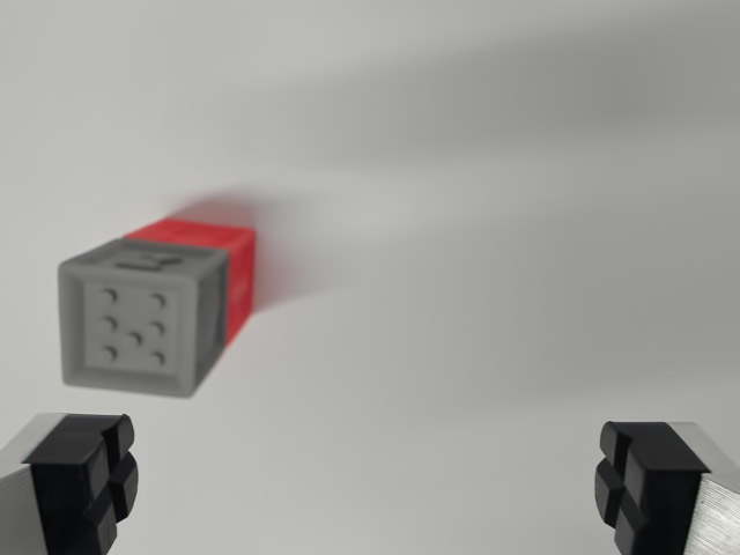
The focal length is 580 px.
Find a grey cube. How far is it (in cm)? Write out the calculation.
Location: (142, 303)
Edges: (61, 314), (225, 320)
Size in pixels = √((225 − 61)² + (320 − 314)²) = 164 px
True size ≈ 7.2 cm
Depth = focal length × true size / size in pixels = 580 × 7.2 / 164 = 25.5 cm
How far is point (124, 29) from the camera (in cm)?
31.4
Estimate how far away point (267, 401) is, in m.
0.366
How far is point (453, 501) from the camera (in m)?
0.381
